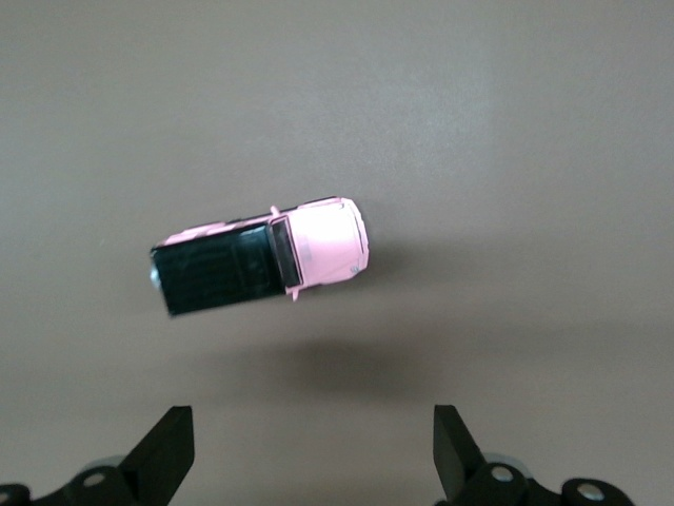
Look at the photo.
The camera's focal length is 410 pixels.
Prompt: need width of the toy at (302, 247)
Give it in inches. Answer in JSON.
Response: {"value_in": 1.8}

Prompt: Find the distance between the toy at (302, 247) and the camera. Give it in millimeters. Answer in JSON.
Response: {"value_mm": 240}

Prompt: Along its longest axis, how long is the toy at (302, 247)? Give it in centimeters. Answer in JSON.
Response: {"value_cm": 12.8}

